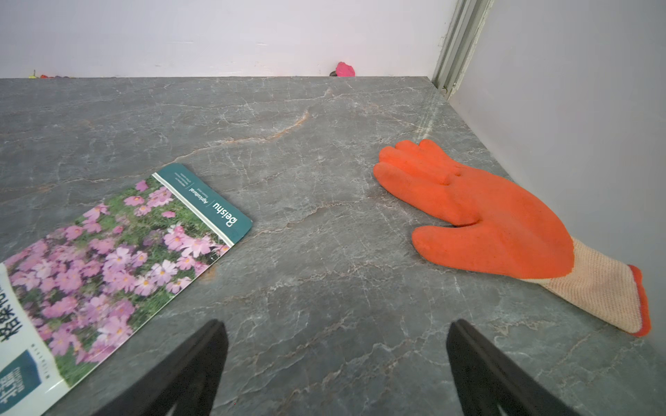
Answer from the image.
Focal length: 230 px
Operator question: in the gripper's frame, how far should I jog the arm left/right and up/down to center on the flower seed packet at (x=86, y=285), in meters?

It's 0.166 meters left and 0.027 meters down in the gripper's frame.

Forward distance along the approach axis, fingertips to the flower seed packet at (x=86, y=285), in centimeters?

That'd be 5.2 centimeters.

